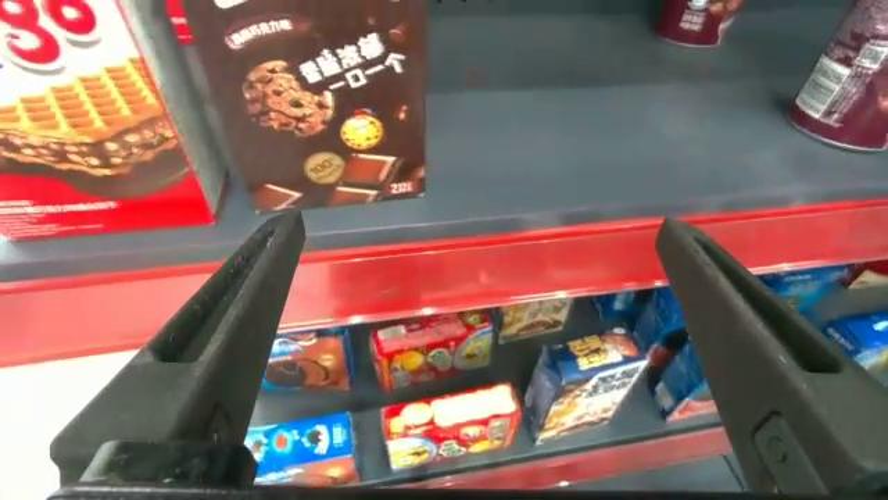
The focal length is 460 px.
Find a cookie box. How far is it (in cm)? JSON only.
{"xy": [451, 425], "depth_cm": 47.1}
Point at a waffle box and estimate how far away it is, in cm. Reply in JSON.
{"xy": [312, 64], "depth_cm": 18.4}
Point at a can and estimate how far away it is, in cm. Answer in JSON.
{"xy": [695, 22], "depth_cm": 41.6}
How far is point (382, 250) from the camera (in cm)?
21.7
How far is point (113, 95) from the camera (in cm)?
16.9
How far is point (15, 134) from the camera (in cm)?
17.0
